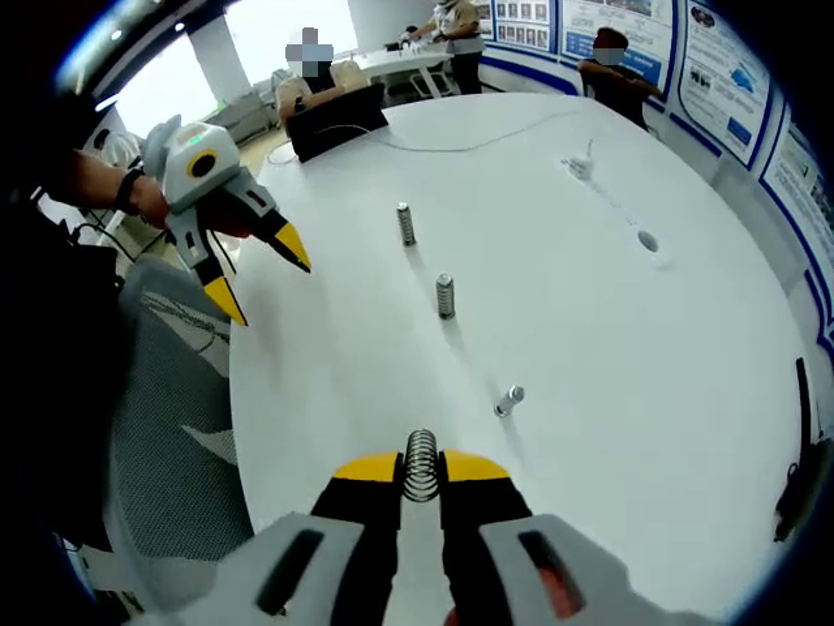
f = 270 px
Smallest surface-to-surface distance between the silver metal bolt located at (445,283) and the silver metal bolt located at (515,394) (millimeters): 94
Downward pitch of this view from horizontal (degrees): 59
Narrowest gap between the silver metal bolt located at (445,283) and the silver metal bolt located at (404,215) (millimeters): 97
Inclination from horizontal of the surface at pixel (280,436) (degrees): 0
